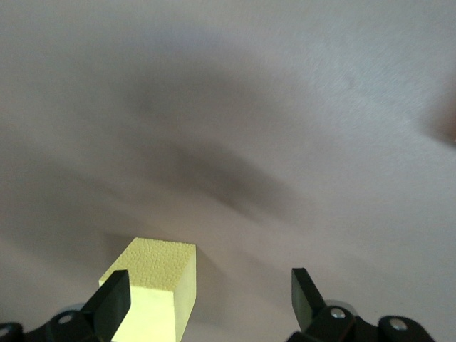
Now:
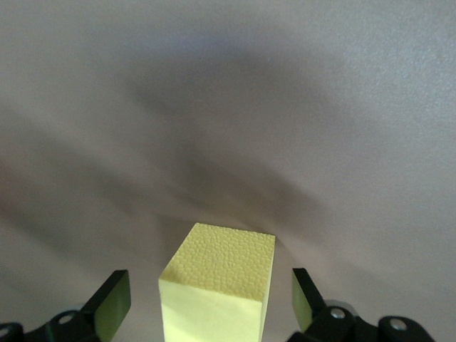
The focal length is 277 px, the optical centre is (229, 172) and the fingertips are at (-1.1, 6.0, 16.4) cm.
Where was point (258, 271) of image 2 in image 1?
[176, 271]
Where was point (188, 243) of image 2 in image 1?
[126, 253]
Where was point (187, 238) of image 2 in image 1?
[126, 249]
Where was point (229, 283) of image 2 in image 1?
[152, 280]
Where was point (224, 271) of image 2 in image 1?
[150, 272]
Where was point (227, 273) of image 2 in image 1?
[152, 274]
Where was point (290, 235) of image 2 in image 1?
[207, 244]
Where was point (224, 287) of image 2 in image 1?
[148, 283]
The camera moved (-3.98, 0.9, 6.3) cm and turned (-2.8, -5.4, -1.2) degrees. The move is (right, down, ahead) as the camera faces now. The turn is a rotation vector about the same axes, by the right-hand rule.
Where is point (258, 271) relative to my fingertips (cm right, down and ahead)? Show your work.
Match in image 1: (176, 271)
Lens distortion: small
Corrected for the turn = (176, 271) rotated by (2.8, 5.4, 1.2) degrees = (201, 254)
Parallax in x = 201 − 258 = -57 px
Pixels from centre = 201 − 229 = -28 px
Depth = (focal length × move right − pixels from centre × move ahead) ÷ parallax = (277 × (-3.98) − (-28) × 6.3) ÷ (-57) = (-1102.46 − (-176.4)) ÷ (-57) = -926.06 ÷ (-57) = 16.2 cm
Right of the camera = (x − centre x) × depth ÷ focal length = (258 − 229) × 16.2 ÷ 277 = 1.7 cm
Down from the camera = (y − centre y) × depth ÷ focal length = (271 − 172) × 16.2 ÷ 277 = 5.8 cm
Offset = (right, down, depth) − fingertips = (1.7, 5.8, 16.2) − (-1.1, 6.0, 16.4) = (2.8, -0.2, -0.2) cm
Is that point where the fingertips would close? maybe
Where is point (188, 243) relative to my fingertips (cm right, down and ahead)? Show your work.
Match in image 1: (126, 253)
Lens distortion: small
Corrected for the turn = (126, 253) rotated by (2.8, 5.4, 1.2) degrees = (154, 235)
Parallax in x = 154 − 188 = -34 px
Pixels from centre = 154 − 229 = -75 px
Depth = (focal length × move right − pixels from centre × move ahead) ÷ parallax = (277 × (-3.98) − (-75) × 6.3) ÷ (-34) = (-1102.46 − (-472.5)) ÷ (-34) = -629.96 ÷ (-34) = 18.5 cm
Right of the camera = (x − centre x) × depth ÷ focal length = (188 − 229) × 18.5 ÷ 277 = -2.7 cm
Down from the camera = (y − centre y) × depth ÷ focal length = (243 − 172) × 18.5 ÷ 277 = 4.7 cm
Offset = (right, down, depth) − fingertips = (-2.7, 4.7, 18.5) − (-1.1, 6.0, 16.4) = (-1.6, -1.3, 2.1) cm
Is that point where the fingertips would close? no
